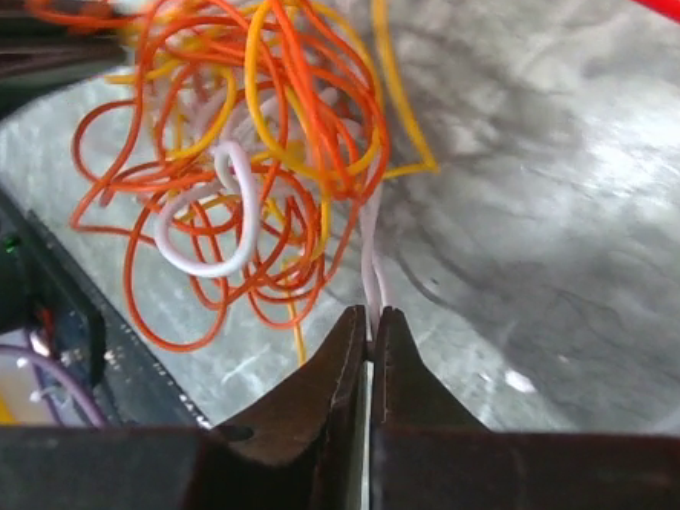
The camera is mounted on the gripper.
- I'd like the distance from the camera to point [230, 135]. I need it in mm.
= 150
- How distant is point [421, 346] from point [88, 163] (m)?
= 0.236
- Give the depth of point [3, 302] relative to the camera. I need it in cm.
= 40.4
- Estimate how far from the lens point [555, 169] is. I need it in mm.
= 129
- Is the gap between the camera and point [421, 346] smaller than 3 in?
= no
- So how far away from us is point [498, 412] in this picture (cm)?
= 15.8
